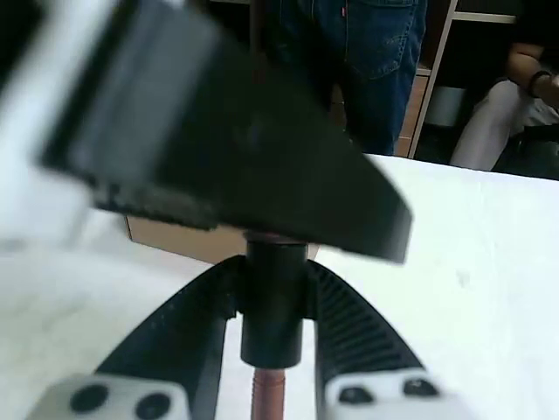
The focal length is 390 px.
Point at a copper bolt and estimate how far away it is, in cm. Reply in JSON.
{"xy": [268, 382], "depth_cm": 13.1}
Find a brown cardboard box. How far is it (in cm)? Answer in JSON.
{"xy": [220, 244], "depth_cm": 29.9}
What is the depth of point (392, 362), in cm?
8.6
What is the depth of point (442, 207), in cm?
39.3
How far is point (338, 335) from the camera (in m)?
0.096
